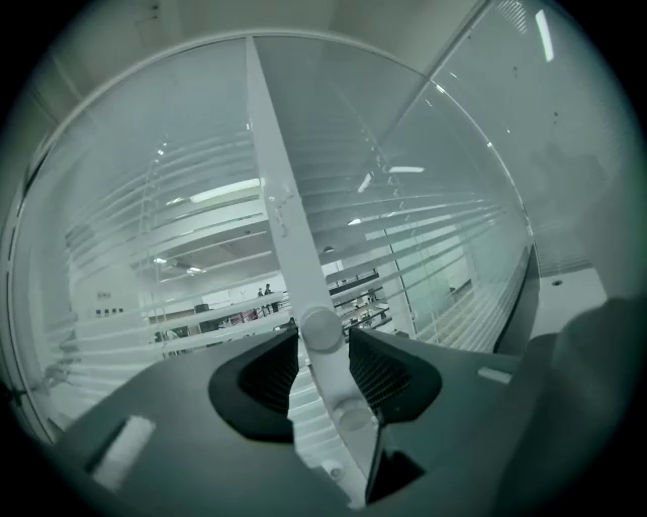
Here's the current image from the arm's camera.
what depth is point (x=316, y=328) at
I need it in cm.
12.1 centimetres.
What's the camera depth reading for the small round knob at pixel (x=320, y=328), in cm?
12.2 centimetres.
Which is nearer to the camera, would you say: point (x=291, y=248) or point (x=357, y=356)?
Point (x=357, y=356).
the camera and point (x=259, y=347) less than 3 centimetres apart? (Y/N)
N.
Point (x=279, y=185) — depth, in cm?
14.4 centimetres.
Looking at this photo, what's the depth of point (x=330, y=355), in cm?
12.1 centimetres.
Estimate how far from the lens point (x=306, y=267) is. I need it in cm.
13.4 centimetres.
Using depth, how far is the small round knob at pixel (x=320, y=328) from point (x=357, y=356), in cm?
4.4 centimetres.
